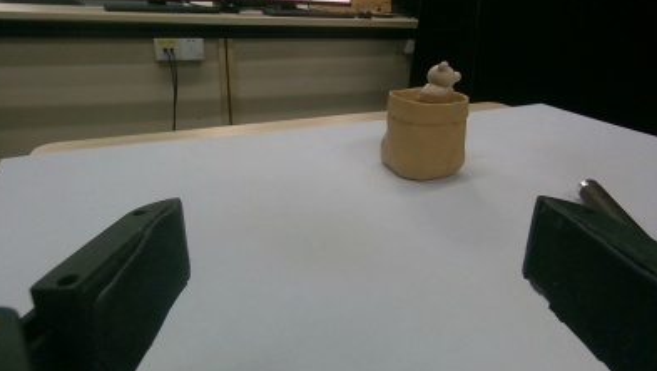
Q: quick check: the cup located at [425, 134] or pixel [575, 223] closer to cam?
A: pixel [575, 223]
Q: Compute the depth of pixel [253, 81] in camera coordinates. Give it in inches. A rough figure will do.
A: 60 in
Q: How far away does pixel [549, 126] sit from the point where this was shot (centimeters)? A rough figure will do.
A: 55 cm
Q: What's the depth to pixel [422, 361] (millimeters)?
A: 176 mm
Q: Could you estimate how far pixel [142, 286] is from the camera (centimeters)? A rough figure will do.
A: 7 cm
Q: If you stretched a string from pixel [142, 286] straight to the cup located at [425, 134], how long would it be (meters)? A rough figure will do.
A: 0.30 m
